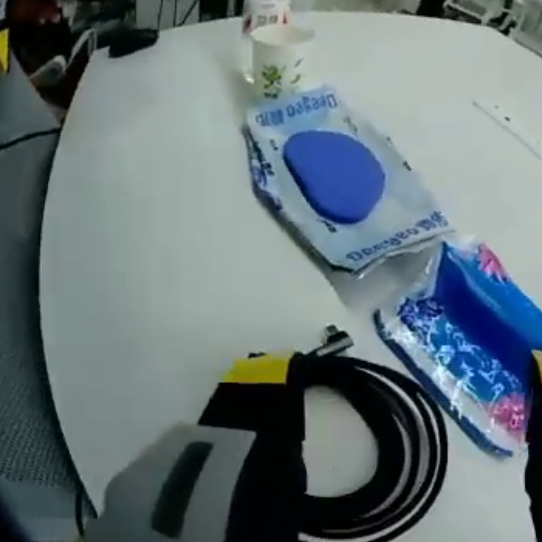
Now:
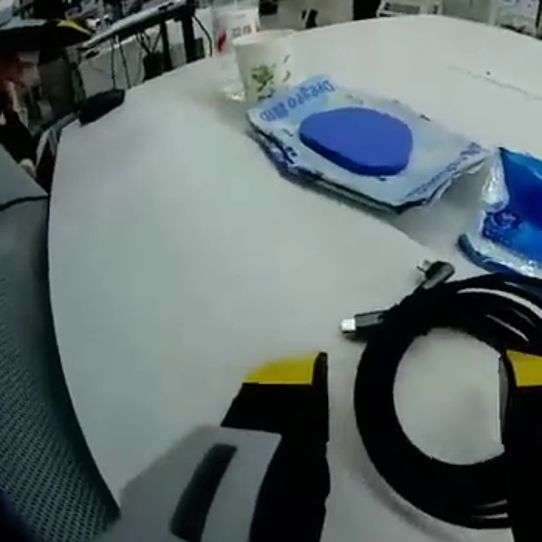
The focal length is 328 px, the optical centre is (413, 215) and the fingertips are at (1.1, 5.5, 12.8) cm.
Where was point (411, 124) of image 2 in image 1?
[389, 172]
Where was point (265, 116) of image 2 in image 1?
[260, 120]
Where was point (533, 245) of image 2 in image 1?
[440, 340]
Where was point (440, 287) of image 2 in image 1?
[331, 357]
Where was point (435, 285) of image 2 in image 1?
[328, 354]
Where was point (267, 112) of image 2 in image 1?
[263, 115]
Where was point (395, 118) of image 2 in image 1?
[377, 160]
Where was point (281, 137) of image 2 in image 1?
[264, 149]
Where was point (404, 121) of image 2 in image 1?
[384, 167]
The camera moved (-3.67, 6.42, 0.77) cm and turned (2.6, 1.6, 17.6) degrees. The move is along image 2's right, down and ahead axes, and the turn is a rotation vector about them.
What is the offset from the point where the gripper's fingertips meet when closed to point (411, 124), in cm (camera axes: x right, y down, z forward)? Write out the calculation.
Same point in image 1: (389, 172)
Lens distortion: small
Without the rotation = (389, 172) rotated by (-2.6, -1.6, -17.6) degrees = (370, 197)
Disparity in y = 197 - 124 = 73 px
Pixels from centre = 197 - 215 = -18 px
Depth = (focal length * move down - pixels from centre * move ahead) / disparity = (328 * 6.42 - (-18) * 0.77) / 73 = (2105.76 - (-13.86)) / 73 = 2119.62 / 73 = 29.0 cm
Right of the camera ~ -0.3 cm
Down from the camera ~ -8.3 cm
From the fingertips = (right, down, depth) - fingertips = (-0.3, -8.3, 29.0) - (1.1, 5.5, 12.8) = (-1.4, -13.8, 16.2) cm
Between the fingers? no
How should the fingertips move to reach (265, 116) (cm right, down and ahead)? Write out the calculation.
Same point in image 1: (260, 120)
Lens distortion: too large to triangulate
Depth by eye ~ 28.2 cm
Right of the camera ~ -14.3 cm
Down from the camera ~ -9.5 cm
From the fingertips = (right, down, depth) - fingertips = (-14.3, -9.5, 28.2) - (1.1, 5.5, 12.8) = (-15.4, -15.0, 15.4) cm
Between the fingers? no
